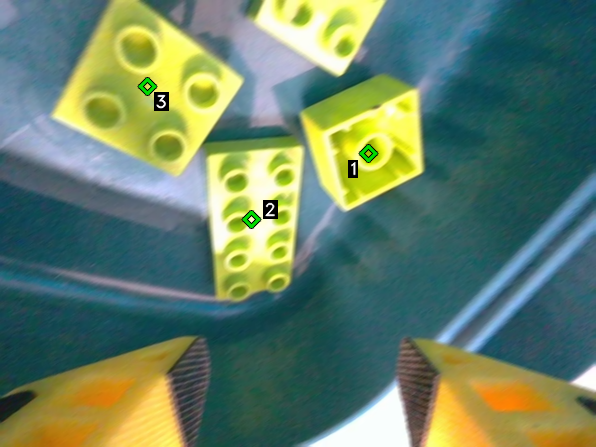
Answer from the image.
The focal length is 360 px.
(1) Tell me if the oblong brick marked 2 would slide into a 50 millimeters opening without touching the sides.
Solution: yep
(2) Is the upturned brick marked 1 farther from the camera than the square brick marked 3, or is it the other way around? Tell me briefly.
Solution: It's the upturned brick.
